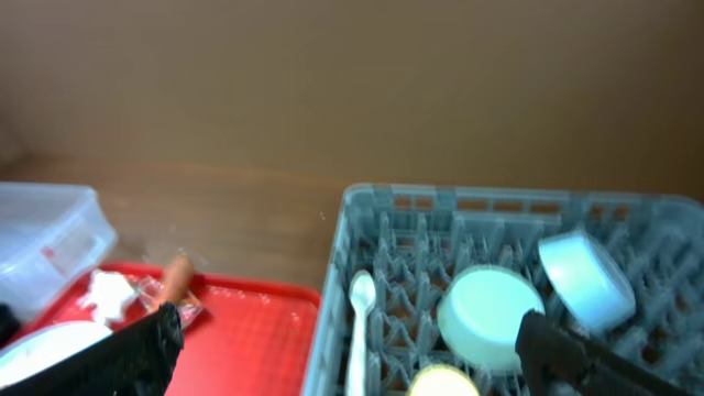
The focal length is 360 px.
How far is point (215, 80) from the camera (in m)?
0.679
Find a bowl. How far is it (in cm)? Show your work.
Location: (490, 298)
Endpoints: (469, 363), (507, 269)
Span in pixels = √((507 - 469)² + (363 - 269)²) = 101 px
Real span ≈ 11.4 cm
Depth = focal length · real span / span in pixels = 360 · 11.4 / 101 = 40.6 cm
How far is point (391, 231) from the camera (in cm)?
57.2
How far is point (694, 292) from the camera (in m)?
0.458
